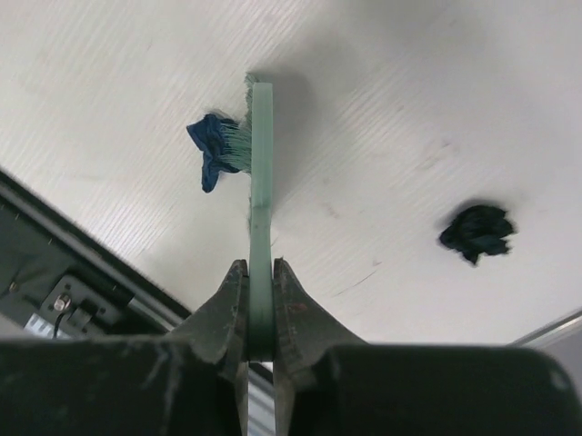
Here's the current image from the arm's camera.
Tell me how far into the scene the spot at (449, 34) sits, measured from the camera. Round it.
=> 24 cm.
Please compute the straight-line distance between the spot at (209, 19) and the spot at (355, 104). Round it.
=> 11 cm.
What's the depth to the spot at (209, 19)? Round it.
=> 25 cm.
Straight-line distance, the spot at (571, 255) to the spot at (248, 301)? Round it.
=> 30 cm.
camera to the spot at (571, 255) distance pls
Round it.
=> 31 cm.
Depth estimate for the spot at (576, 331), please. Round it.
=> 34 cm.
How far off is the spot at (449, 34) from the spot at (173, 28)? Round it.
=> 17 cm.
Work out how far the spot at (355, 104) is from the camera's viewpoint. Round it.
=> 27 cm.
